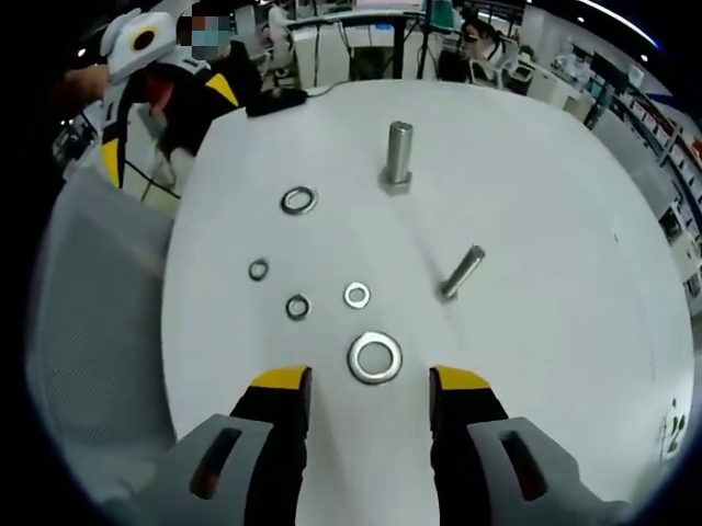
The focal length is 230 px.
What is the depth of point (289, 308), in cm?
16.2
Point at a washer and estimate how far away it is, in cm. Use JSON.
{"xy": [374, 378], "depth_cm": 13.9}
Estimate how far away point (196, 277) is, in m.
0.176
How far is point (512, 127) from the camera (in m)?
0.296
